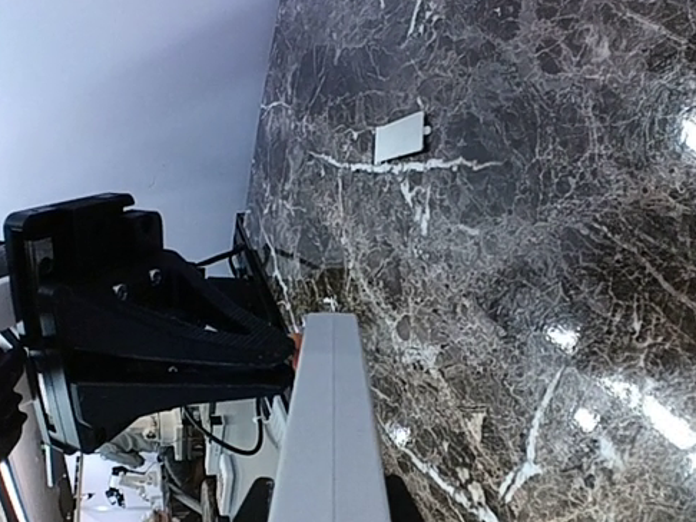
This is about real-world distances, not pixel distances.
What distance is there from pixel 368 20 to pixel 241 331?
284 millimetres

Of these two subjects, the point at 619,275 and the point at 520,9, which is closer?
the point at 619,275

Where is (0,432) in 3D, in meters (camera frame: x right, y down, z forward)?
(-0.103, 0.052, 0.115)

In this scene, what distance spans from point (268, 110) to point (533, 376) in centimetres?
54.9

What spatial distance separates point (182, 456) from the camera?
1355 mm

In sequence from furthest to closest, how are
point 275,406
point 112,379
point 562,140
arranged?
point 275,406 > point 562,140 > point 112,379

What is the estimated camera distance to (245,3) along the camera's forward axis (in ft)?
2.085

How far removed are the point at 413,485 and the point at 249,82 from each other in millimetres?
608

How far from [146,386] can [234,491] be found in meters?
0.703

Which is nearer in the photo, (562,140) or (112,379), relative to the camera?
(112,379)

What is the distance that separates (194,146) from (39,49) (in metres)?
0.286

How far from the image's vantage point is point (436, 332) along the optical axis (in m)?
0.261

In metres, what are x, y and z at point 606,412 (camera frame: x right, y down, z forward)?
(0.094, 0.055, 0.155)

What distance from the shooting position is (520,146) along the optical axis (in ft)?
0.673

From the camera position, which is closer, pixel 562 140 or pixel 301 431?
pixel 301 431

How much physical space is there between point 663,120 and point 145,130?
0.691 m

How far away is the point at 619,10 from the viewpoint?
0.488 ft

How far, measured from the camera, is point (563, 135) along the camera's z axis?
18.0 cm

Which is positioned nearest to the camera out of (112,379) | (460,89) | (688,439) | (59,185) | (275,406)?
(688,439)

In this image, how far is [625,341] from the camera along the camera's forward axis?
0.151 meters

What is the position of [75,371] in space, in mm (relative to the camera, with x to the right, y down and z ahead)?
(-98, 40, 155)

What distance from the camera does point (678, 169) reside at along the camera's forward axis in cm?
13.3

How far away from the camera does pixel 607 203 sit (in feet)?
0.528
